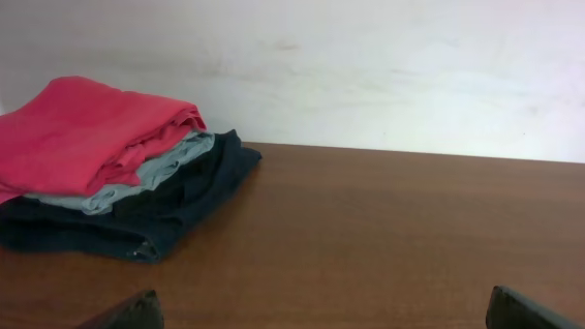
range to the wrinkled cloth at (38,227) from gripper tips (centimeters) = 38.8
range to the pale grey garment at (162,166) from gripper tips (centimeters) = 37.2
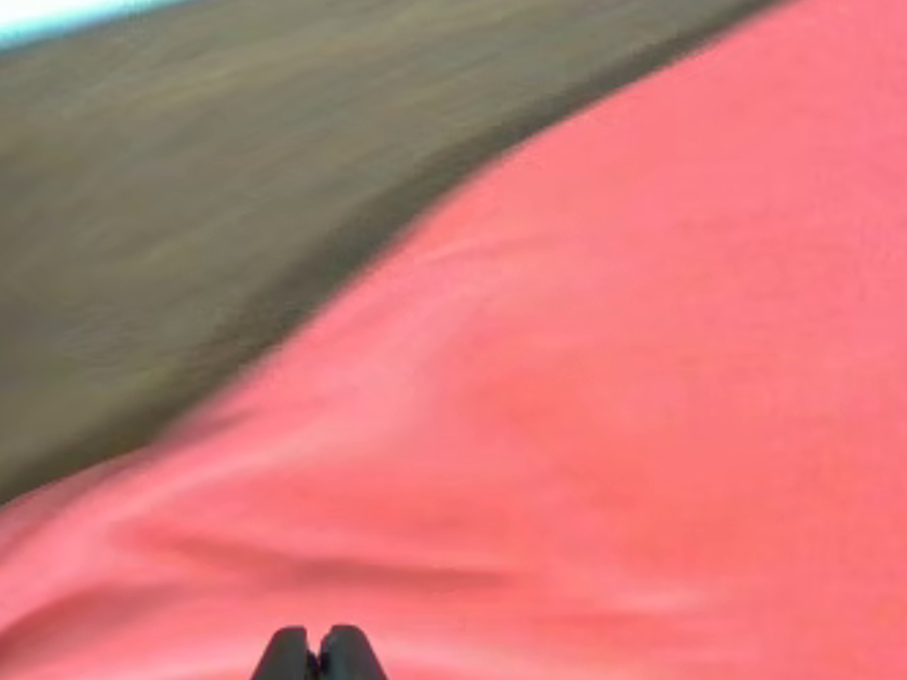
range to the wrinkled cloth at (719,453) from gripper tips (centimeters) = 11.8
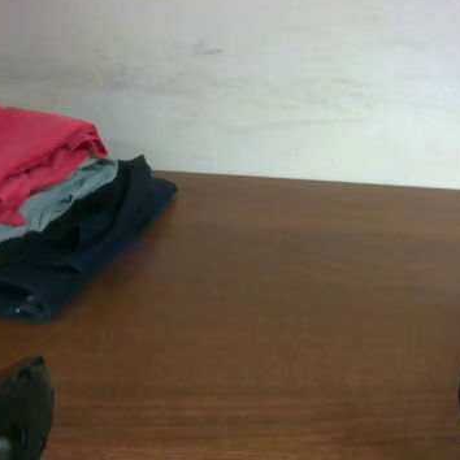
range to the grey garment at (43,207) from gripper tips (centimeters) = 36.7
